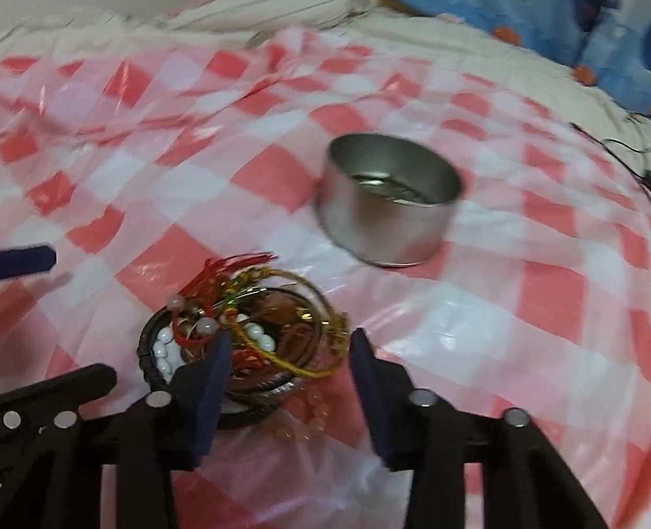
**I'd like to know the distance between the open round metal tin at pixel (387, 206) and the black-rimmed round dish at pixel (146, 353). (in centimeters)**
The open round metal tin at pixel (387, 206) and the black-rimmed round dish at pixel (146, 353) are 15.1 centimeters apart.

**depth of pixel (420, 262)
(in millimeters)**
Pixel (420, 262) has a depth from the camera of 211 millimeters.

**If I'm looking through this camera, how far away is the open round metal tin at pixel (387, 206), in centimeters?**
Relative to the camera, the open round metal tin at pixel (387, 206) sits at a depth of 17.9 centimeters.

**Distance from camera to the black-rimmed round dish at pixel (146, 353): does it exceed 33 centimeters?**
no

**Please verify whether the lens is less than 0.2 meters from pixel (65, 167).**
no

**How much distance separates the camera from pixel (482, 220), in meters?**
Looking through the camera, pixel (482, 220) is about 0.243 meters away.

